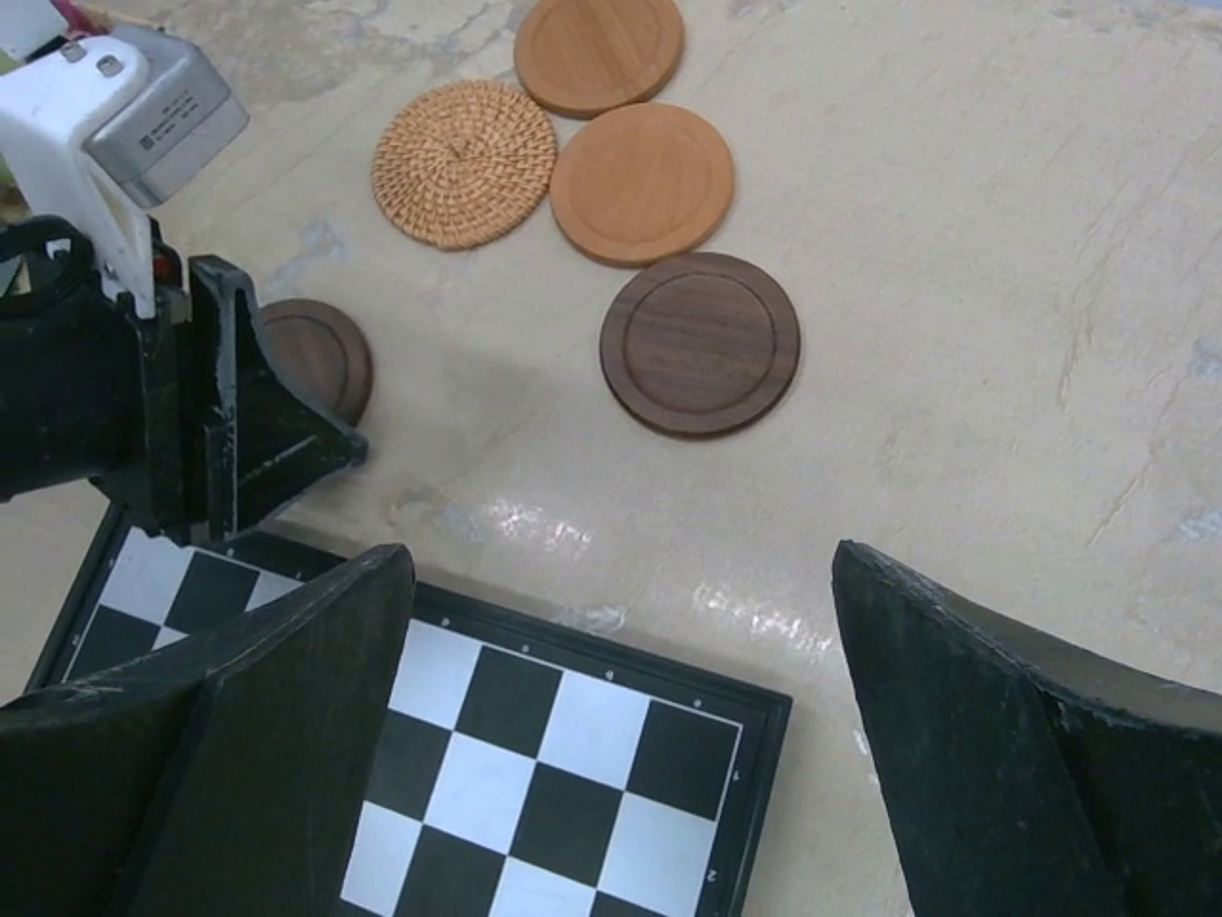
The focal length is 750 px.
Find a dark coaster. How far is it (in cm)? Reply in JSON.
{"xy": [701, 335], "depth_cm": 34.0}
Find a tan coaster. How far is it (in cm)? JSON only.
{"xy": [464, 161], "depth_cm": 38.6}
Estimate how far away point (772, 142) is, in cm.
36.8
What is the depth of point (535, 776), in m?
0.287
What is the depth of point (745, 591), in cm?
31.4
